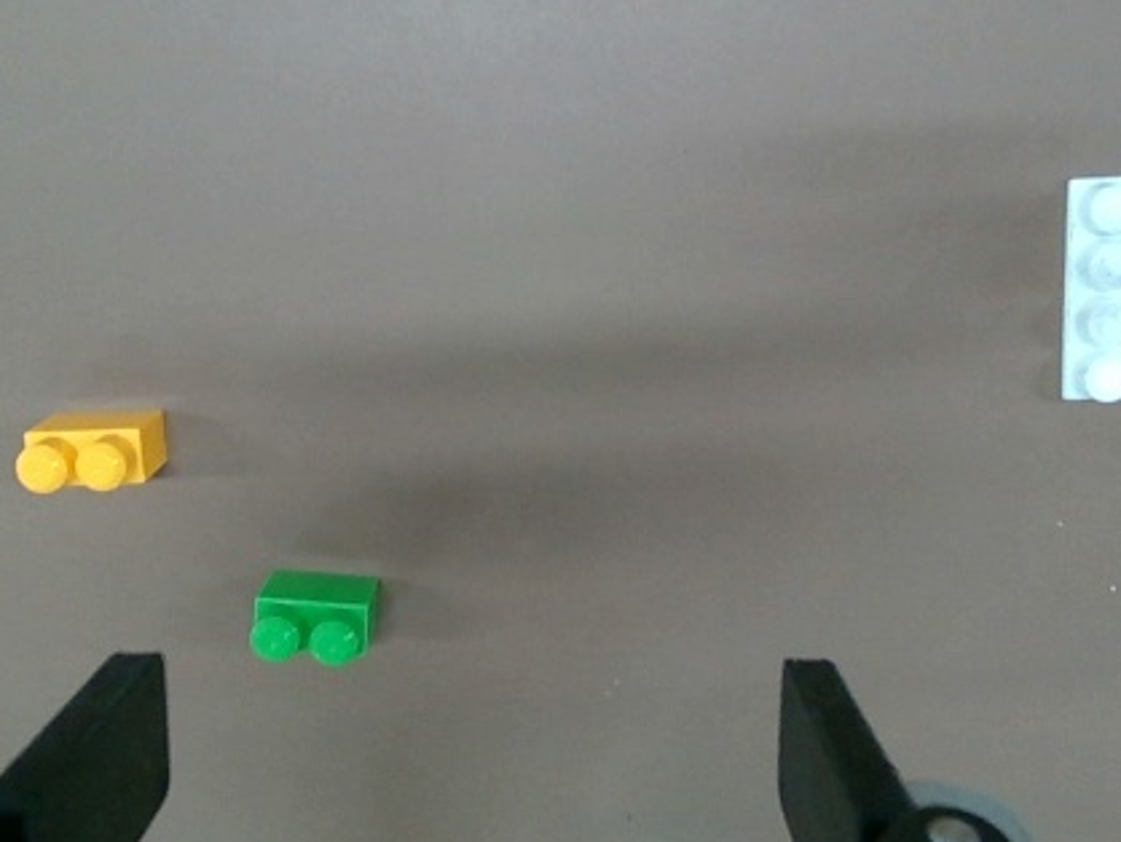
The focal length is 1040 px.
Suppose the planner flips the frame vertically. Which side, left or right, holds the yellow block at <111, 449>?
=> Left
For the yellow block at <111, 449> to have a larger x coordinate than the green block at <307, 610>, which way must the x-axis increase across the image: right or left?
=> Left
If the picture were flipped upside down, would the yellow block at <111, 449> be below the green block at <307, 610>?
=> Yes
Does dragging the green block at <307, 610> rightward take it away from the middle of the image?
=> No
